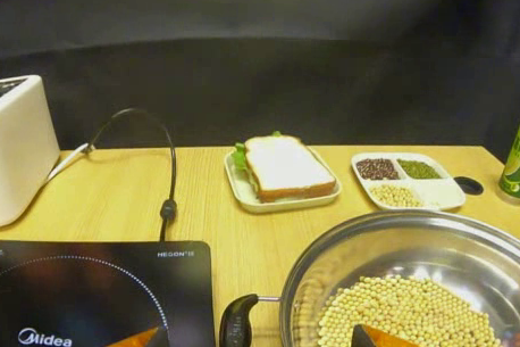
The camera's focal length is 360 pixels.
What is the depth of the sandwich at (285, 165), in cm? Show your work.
True size ≈ 10.8 cm
Opposite edges: (245, 170), (321, 162)
Size in pixels = √((321 - 245)² + (170 - 162)²) = 76 px
Depth = focal length · true size / size in pixels = 360 · 10.8 / 76 = 51.2 cm
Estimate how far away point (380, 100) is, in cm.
69.4
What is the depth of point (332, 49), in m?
0.629
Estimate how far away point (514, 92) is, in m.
0.719
